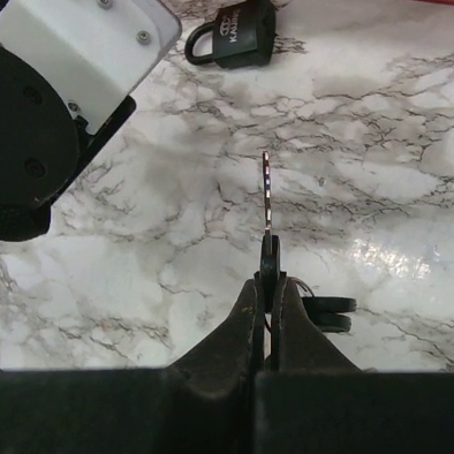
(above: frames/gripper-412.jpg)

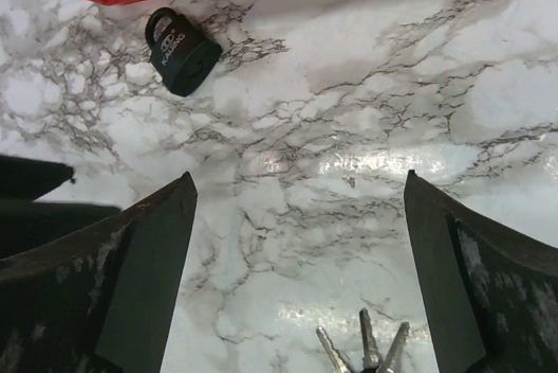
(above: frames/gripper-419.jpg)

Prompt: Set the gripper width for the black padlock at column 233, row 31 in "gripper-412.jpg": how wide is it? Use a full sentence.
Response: Side to side, the width of the black padlock at column 233, row 31 in "gripper-412.jpg" is about 0.053 metres.

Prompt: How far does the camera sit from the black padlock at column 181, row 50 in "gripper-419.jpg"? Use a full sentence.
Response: The range from the camera to the black padlock at column 181, row 50 in "gripper-419.jpg" is 0.342 metres.

